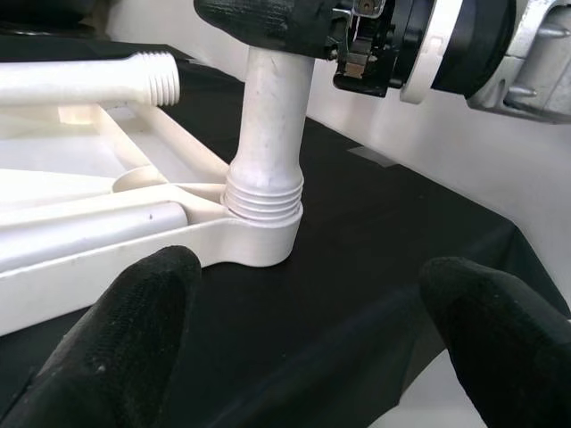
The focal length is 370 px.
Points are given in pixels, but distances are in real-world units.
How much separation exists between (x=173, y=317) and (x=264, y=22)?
136 millimetres

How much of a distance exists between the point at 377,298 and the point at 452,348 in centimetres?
19.1

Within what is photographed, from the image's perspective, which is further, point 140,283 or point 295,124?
point 295,124

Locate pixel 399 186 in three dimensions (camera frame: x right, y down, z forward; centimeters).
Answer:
(13.2, -3.2, 43.5)

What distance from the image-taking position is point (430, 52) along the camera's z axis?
15.0 cm

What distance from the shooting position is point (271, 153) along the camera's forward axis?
0.752 ft

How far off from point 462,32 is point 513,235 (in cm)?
31.7

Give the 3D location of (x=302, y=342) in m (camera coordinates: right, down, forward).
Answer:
(0.008, 0.082, 0.230)

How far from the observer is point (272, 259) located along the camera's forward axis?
271 mm

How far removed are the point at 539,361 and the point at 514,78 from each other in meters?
0.130

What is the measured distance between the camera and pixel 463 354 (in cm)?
8.0

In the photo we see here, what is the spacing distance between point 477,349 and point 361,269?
221mm

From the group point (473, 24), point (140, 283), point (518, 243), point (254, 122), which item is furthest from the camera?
point (518, 243)

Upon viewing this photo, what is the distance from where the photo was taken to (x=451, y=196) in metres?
0.448

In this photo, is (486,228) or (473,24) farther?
(486,228)

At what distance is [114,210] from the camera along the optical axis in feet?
0.735

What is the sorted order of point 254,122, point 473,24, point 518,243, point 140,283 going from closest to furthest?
1. point 140,283
2. point 473,24
3. point 254,122
4. point 518,243

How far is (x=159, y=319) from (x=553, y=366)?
7.1 cm

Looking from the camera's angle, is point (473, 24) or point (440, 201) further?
point (440, 201)

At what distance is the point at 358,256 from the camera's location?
307 millimetres

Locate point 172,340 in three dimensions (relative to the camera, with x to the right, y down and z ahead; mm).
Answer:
(-25, 27, 78)

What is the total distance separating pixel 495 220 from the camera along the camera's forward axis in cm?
41.4

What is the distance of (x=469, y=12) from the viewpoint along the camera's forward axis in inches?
5.54
